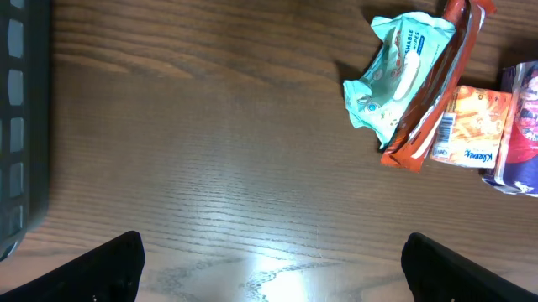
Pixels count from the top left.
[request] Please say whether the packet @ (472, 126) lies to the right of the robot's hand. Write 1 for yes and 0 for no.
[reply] 1
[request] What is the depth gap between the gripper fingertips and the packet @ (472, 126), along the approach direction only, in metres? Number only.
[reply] 0.166
